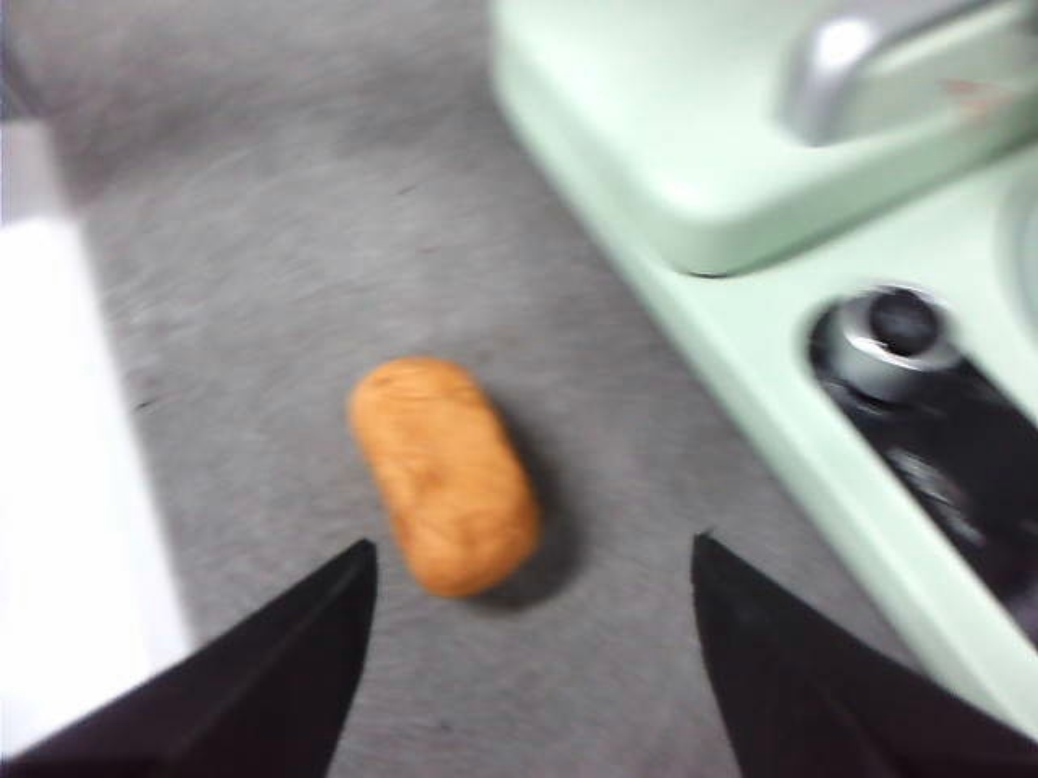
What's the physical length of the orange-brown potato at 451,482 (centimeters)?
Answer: roughly 8.6cm
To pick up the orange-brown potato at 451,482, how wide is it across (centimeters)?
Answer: roughly 4.4cm
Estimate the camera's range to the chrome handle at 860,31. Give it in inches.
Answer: roughly 8.6in
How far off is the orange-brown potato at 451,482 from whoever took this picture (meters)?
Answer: roughly 0.234m
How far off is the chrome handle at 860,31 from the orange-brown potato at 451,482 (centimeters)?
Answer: roughly 18.5cm
